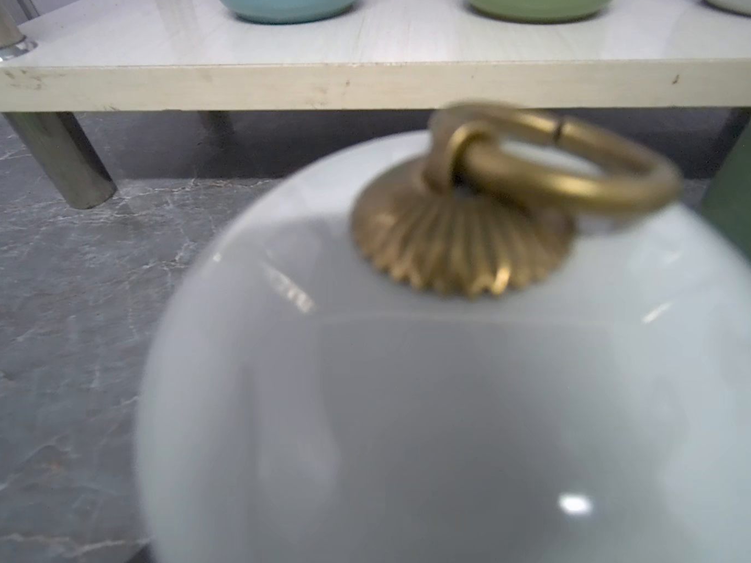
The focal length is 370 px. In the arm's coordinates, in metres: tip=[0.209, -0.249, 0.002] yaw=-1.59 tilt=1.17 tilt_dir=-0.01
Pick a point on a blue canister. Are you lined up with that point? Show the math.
Blue canister: at (270, 8)
Where the gripper would land if it went straight down: (390, 524)
Offset right in the picture ≈ -0.051 m
Offset up in the picture ≈ 0.177 m
Picture right, in the arm's axes = (cos(yaw), sin(yaw)) = (cos(-1.59), sin(-1.59)) = (-0.019, -1.000)
Picture up, in the arm's axes = (-sin(yaw), cos(yaw)) = (1.000, -0.019)
Move = offset right × picture right + offset up × picture up = -0.051 × (-0.019, -1.000) + 0.177 × (1.000, -0.019) = (0.178, 0.048) m
Target = tip + move = (0.209, -0.249) + (0.178, 0.048) = (0.387, -0.201) m
Distance to move = √(0.178² + 0.048²) = 0.184 m
Lined up (within 0.02 m)? 0.184 ≥ 0.02, so no
